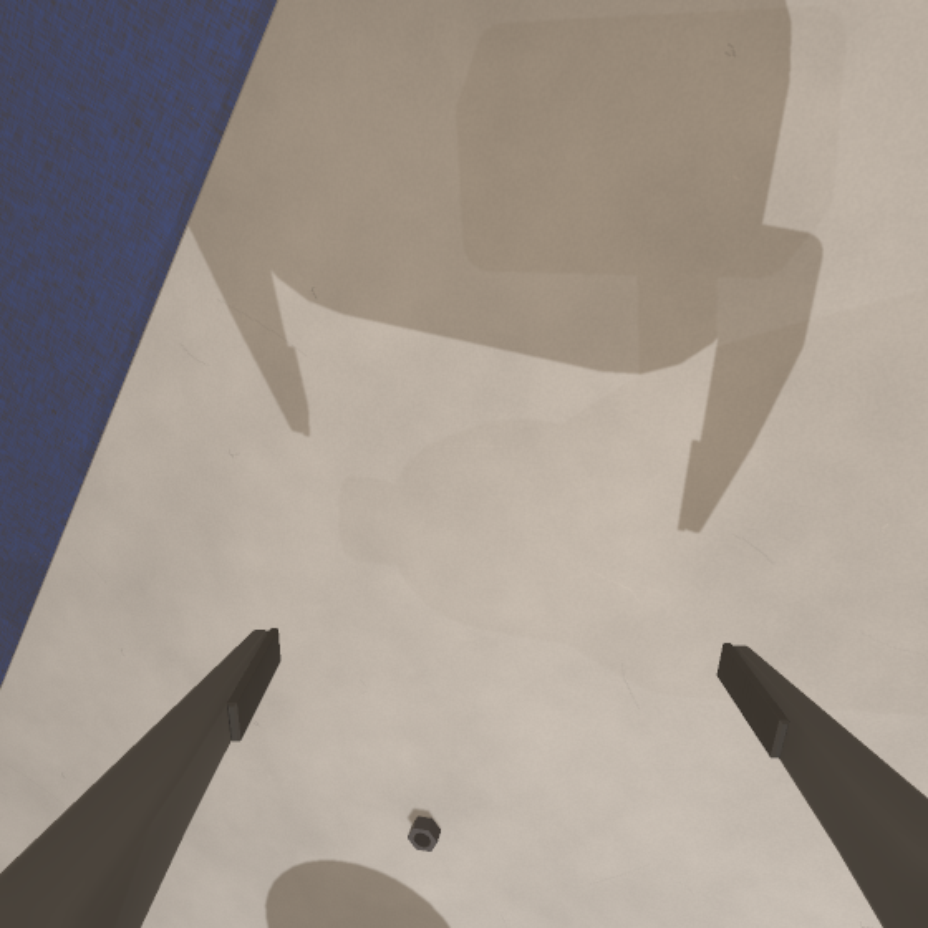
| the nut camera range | 8 inches. |
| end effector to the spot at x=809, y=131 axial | 1 inch. |
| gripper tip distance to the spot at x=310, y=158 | 5 inches. |
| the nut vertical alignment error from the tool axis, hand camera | 4 inches down. |
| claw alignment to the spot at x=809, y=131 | 3 inches to the right, then 4 inches up. |
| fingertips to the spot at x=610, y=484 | 2 inches. |
